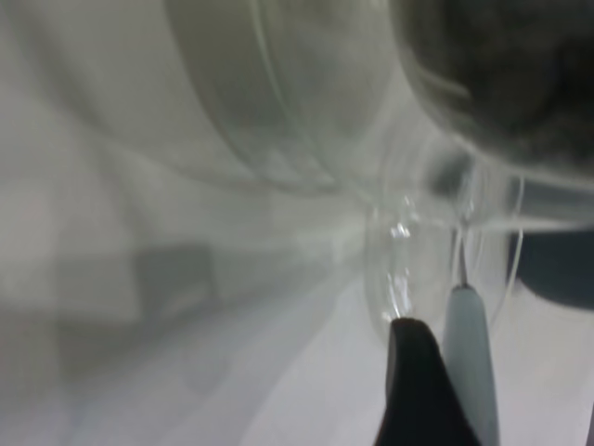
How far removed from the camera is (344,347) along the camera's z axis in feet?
0.577

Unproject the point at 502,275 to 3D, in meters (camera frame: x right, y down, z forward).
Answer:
(0.106, 0.024, 0.304)

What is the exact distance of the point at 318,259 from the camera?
0.157 meters

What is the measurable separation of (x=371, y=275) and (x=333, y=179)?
0.041 metres

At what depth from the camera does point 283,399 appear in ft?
0.500

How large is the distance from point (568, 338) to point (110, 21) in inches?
19.75

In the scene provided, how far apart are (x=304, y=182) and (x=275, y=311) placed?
0.112 feet

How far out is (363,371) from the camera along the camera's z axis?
0.188m

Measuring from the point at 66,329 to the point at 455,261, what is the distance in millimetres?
182

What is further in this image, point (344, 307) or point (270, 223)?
point (344, 307)

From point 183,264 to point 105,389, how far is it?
0.089 ft

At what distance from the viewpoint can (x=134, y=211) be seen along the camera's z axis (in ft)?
0.340

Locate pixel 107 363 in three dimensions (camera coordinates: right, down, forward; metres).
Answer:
(-0.036, 0.024, 0.104)

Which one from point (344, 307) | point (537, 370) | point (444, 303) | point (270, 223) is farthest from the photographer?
point (537, 370)

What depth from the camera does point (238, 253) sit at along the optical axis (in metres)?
0.129

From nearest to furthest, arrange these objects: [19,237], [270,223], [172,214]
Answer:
1. [19,237]
2. [172,214]
3. [270,223]

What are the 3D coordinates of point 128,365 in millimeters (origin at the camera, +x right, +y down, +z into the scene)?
(-33, 26, 108)

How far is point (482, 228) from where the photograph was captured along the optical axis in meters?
0.265

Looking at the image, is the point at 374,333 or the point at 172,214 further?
the point at 374,333

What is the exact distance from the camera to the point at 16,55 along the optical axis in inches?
3.25

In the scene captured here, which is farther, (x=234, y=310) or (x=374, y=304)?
(x=374, y=304)

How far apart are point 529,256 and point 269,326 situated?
202 millimetres

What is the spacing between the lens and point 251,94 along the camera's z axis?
0.414ft
